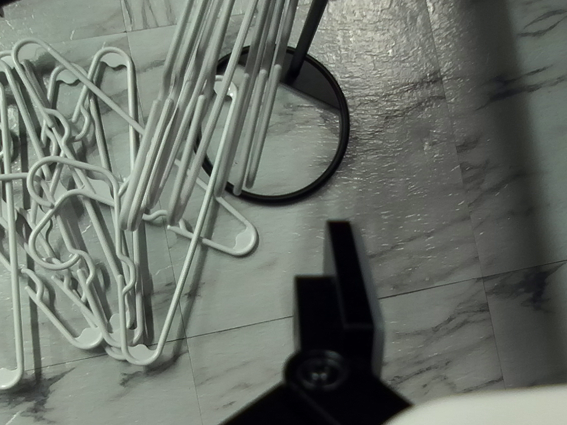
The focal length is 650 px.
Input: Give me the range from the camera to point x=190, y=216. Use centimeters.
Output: about 64.2 cm
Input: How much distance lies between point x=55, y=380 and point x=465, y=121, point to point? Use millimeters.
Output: about 486 mm
